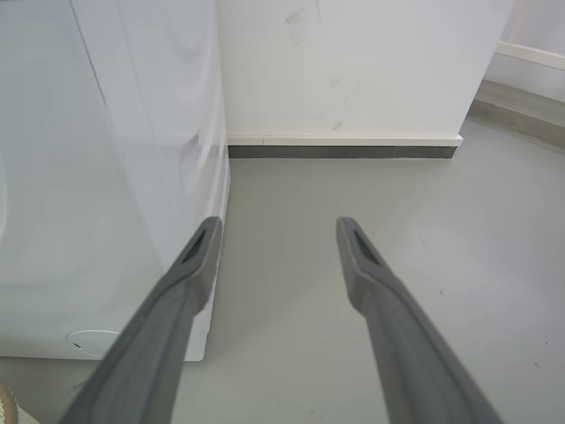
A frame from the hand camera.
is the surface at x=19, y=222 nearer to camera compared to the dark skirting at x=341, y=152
Yep.

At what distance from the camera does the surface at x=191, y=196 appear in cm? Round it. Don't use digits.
Thirty-seven centimetres.

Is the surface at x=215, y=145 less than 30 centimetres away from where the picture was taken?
Nope.

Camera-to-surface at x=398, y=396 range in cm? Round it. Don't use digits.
Six centimetres.

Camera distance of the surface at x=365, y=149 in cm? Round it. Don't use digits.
Eighty-seven centimetres.

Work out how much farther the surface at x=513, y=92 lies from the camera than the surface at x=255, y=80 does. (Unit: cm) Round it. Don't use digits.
Forty-five centimetres.

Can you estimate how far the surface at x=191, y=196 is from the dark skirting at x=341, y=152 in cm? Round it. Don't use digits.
Sixty-one centimetres.

